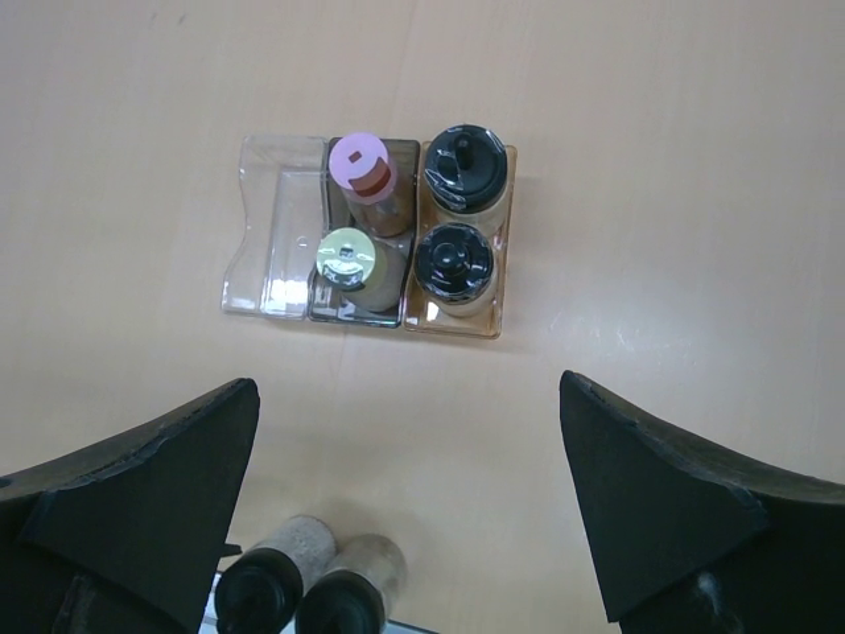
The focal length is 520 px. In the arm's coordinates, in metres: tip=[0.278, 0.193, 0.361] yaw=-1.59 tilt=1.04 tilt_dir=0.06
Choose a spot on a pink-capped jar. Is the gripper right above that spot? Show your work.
Pink-capped jar: pixel (362, 168)
Going straight down, the gripper lands at: (474, 399)
Error right in the image ≈ -0.072 m
Error up in the image ≈ 0.173 m
Image right, in the arm's axes = (cos(yaw), sin(yaw)) = (cos(-1.59), sin(-1.59)) = (-0.019, -1.000)
Image up, in the arm's axes = (-sin(yaw), cos(yaw)) = (1.000, -0.019)
Move = error right × image right + error up × image up = -0.072 × (-0.019, -1.000) + 0.173 × (1.000, -0.019) = (0.174, 0.069) m
Target = tip + move = (0.278, 0.193) + (0.174, 0.069) = (0.452, 0.262) m
Length of the move = √(0.174² + 0.069²) = 0.187 m
Lined up (within 0.02 m)? 0.187 ≥ 0.02, so no
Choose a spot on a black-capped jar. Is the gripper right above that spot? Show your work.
Black-capped jar: pixel (456, 271)
Going straight down, the gripper lands at: (474, 399)
Error right in the image ≈ -0.003 m
Error up in the image ≈ 0.086 m
Image right, in the arm's axes = (cos(yaw), sin(yaw)) = (cos(-1.59), sin(-1.59)) = (-0.019, -1.000)
Image up, in the arm's axes = (-sin(yaw), cos(yaw)) = (1.000, -0.019)
Move = error right × image right + error up × image up = -0.003 × (-0.019, -1.000) + 0.086 × (1.000, -0.019) = (0.086, 0.001) m
Target = tip + move = (0.278, 0.193) + (0.086, 0.001) = (0.364, 0.194) m
Length of the move = √(0.086² + 0.001²) = 0.086 m
Lined up (within 0.02 m)? 0.086 ≥ 0.02, so no
